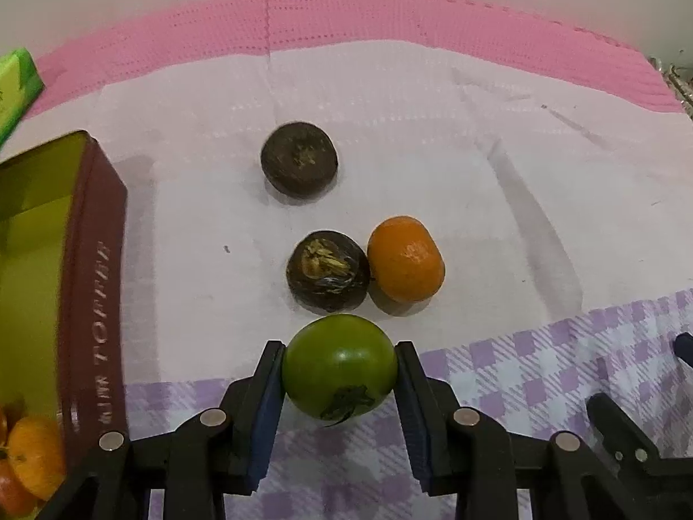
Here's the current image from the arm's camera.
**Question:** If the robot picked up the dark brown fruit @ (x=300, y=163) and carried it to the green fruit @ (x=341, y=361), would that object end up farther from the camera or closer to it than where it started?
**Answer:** closer

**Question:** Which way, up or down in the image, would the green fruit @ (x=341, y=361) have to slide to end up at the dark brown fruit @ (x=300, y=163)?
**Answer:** up

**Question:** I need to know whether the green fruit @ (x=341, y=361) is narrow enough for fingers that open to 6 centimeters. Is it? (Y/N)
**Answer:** Y

